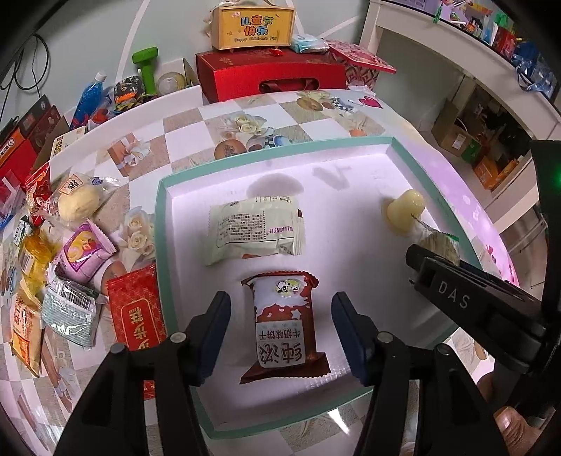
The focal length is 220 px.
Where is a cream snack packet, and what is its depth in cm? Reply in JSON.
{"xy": [255, 230], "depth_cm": 17.6}
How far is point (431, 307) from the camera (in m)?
0.166
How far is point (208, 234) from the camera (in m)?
0.193
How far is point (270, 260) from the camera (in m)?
0.185
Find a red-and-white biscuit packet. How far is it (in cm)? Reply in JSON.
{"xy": [283, 328], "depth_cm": 13.5}
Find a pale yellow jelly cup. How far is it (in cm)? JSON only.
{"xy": [403, 210], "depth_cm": 18.5}
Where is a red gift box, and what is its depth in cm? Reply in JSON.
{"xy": [274, 75], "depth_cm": 36.3}
